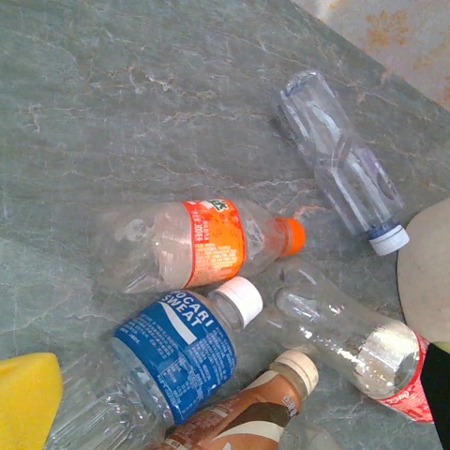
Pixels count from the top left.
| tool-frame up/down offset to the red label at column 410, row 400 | 0.16 metres down |
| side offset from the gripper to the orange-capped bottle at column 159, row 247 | 0.05 metres left |
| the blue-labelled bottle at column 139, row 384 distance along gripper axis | 0.06 metres |
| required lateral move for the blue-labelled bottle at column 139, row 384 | Left |
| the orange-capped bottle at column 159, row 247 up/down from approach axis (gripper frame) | 0.03 metres down |
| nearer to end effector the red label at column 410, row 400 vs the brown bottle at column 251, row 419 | The brown bottle |
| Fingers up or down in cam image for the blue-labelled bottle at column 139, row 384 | Down |
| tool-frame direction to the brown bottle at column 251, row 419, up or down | Down |
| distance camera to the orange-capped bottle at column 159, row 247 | 0.21 metres |
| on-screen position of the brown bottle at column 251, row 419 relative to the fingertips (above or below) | Below |
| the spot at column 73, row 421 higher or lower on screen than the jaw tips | Lower |
